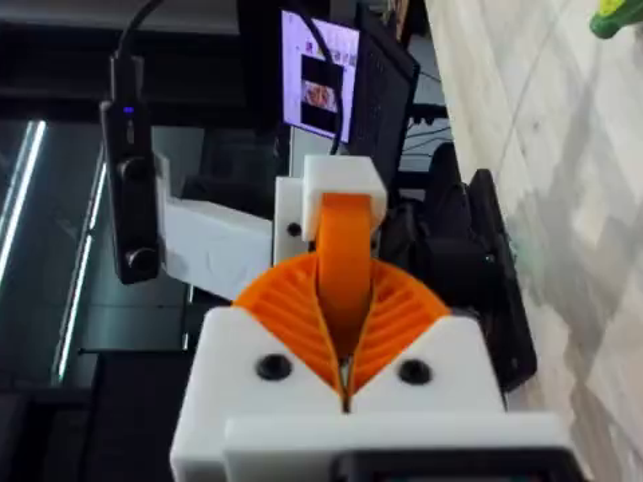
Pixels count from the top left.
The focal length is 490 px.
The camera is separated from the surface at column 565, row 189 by 13.0 inches.
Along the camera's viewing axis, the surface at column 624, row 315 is 10.6 inches out.
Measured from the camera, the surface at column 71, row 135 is 124.2 inches away.
